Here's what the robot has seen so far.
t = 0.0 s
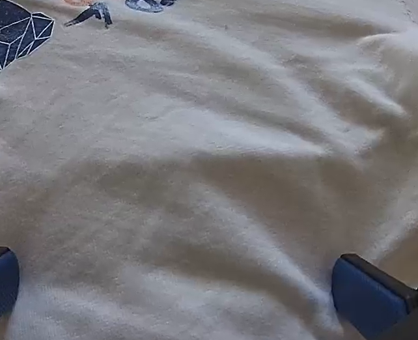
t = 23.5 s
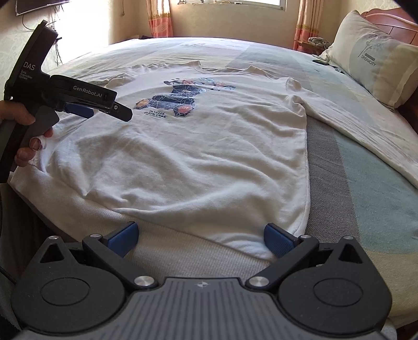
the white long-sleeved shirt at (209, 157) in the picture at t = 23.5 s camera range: 20.8 cm
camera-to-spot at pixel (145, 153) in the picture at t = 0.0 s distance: 16.6 cm
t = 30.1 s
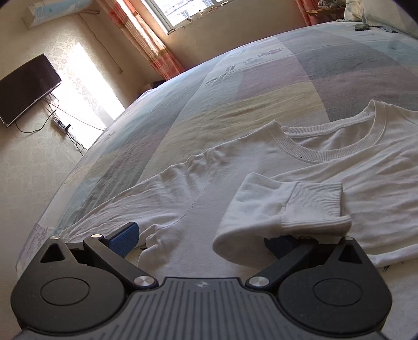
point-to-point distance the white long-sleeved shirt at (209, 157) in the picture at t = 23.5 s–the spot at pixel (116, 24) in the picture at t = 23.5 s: 284.0 cm
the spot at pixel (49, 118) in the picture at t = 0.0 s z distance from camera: 17.5 cm
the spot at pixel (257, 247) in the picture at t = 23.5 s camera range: 13.4 cm
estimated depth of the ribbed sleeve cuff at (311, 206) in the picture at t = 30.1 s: 9.7 cm
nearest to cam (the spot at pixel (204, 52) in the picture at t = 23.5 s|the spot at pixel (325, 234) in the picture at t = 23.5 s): The spot at pixel (325, 234) in the picture at t = 23.5 s
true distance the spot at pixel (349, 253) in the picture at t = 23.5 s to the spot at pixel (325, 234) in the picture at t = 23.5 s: 9.0 cm
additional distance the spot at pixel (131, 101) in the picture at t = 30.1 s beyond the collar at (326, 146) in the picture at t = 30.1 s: 206.2 cm
